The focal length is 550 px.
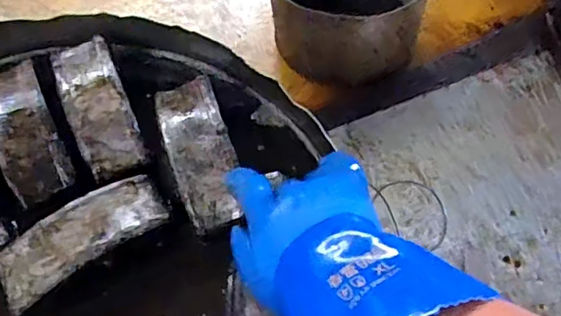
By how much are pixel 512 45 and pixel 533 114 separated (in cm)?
14.6

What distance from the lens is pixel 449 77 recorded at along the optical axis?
3.223 ft

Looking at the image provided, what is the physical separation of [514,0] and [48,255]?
98.6 centimetres

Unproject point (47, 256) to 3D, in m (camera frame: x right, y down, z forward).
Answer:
(-0.203, 0.086, 0.482)

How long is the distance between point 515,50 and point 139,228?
809 mm

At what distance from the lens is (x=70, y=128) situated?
534 mm

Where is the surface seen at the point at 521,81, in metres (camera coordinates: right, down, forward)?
(0.430, -0.137, 0.986)

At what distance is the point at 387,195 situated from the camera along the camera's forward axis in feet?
2.971

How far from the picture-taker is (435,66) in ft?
3.241

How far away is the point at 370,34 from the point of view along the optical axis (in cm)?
86.1

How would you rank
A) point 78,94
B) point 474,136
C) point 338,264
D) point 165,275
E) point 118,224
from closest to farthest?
point 338,264 → point 118,224 → point 78,94 → point 165,275 → point 474,136

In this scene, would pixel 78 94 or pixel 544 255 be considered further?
pixel 544 255

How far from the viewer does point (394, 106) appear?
3.121ft

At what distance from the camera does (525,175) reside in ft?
3.042

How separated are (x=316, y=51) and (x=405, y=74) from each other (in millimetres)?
168

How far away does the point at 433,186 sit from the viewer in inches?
35.86

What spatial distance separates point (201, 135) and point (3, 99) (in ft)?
0.675

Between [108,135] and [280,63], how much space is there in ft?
1.880

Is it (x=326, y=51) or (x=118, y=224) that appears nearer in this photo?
(x=118, y=224)

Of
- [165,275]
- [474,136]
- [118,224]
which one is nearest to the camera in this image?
[118,224]

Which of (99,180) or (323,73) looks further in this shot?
(323,73)

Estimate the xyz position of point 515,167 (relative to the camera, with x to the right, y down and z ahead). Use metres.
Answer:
(0.396, 0.017, 0.932)

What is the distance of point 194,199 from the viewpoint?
19.88 inches
